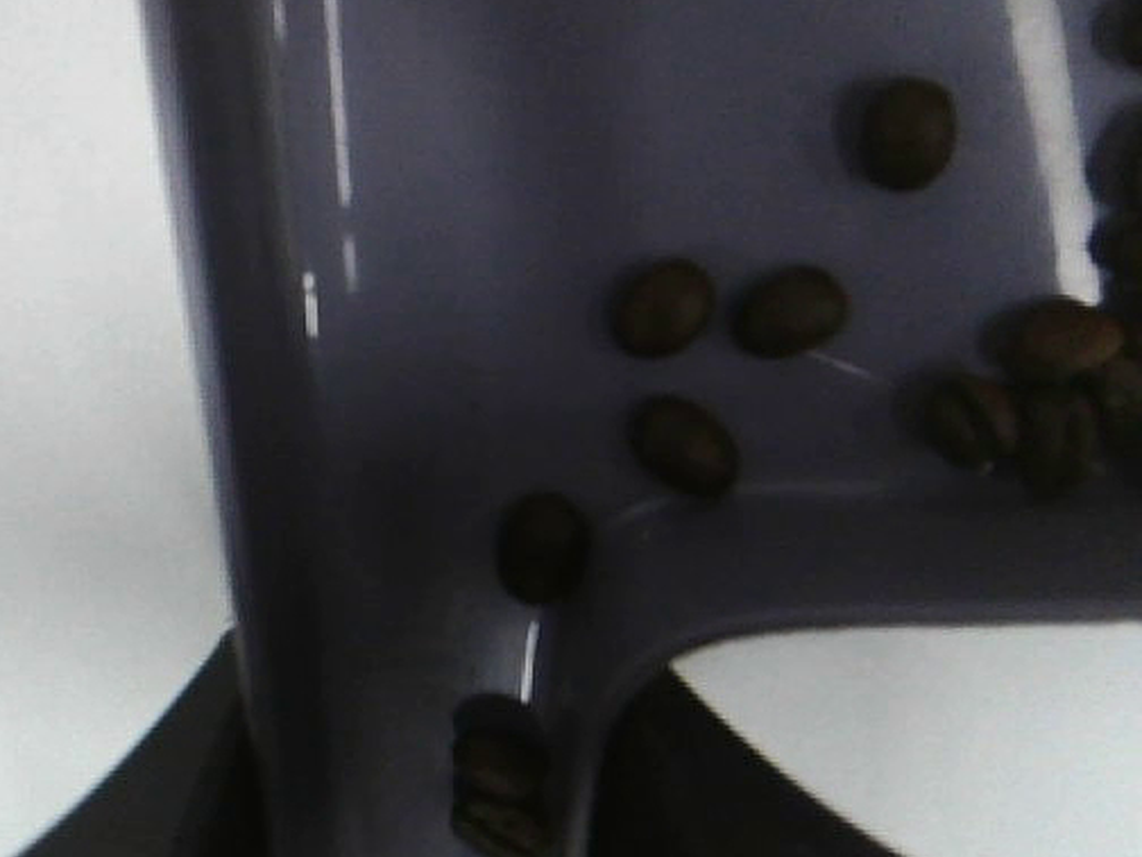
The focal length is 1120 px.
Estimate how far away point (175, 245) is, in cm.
11.8
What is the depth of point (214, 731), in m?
0.09
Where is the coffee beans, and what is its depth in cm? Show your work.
Location: (676, 311)
Opposite edges: (612, 333), (711, 283)
Apparent span = sqrt((711 - 612)^2 + (333 - 283)^2) = 111 px
Actual span ≈ 1.1 cm
Distance = focal length * actual span / apparent span = 1120 * 1.1 / 111 = 11.1 cm
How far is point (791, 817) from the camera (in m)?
0.08
